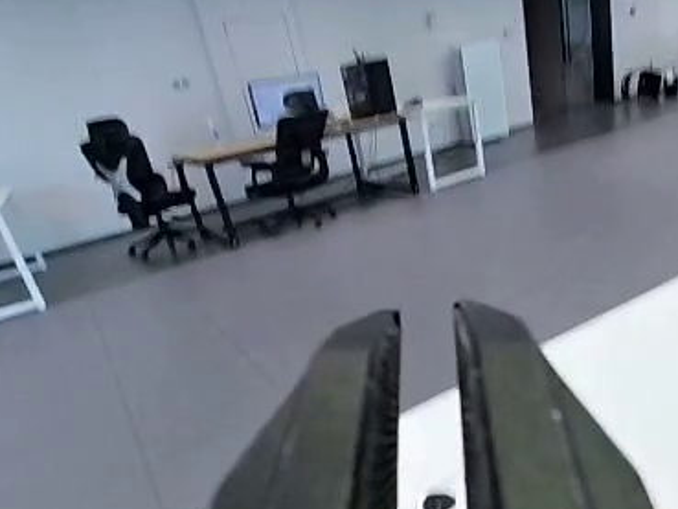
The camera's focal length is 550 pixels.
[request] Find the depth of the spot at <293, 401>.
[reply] 6.9 cm.
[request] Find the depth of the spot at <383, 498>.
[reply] 6.6 cm.
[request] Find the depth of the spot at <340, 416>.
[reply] 6.5 cm.
